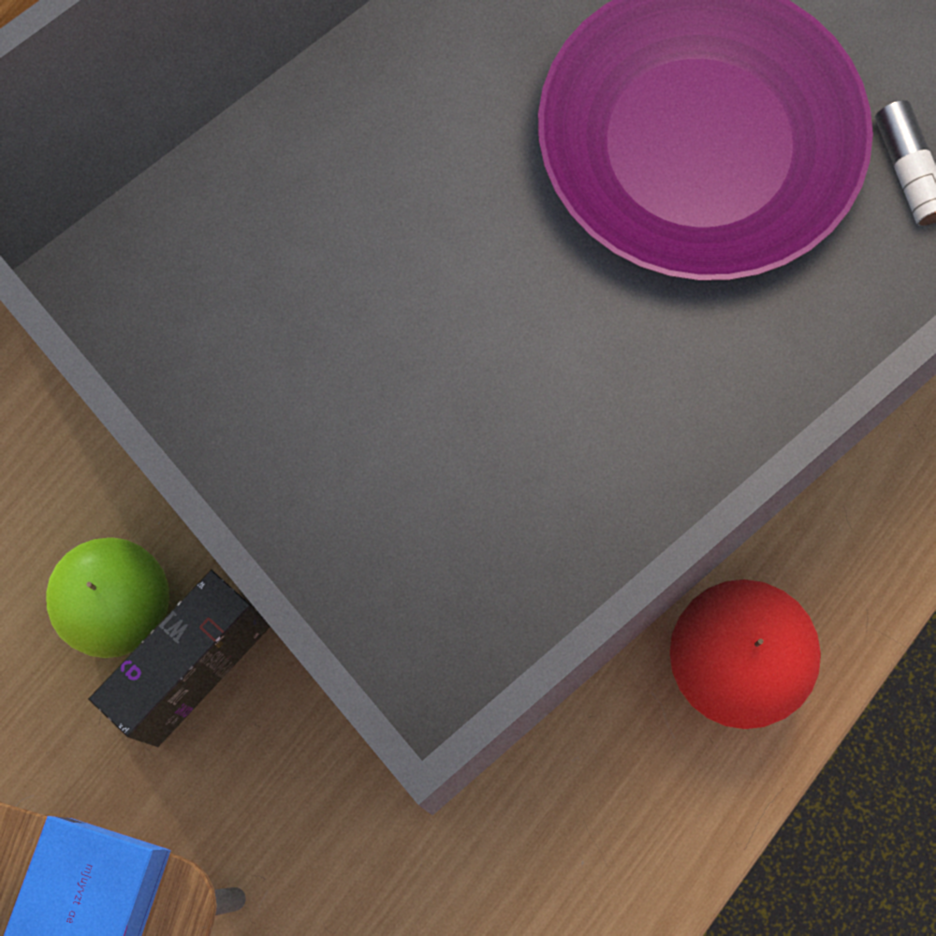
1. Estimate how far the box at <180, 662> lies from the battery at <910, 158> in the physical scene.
Around 48.7 cm
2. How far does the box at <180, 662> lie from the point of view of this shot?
Around 71.2 cm
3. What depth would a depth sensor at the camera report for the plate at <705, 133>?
Around 85.0 cm
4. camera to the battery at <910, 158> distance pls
Around 82.7 cm
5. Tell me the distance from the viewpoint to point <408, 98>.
Around 86.2 cm
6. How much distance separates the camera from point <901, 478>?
Around 80.3 cm
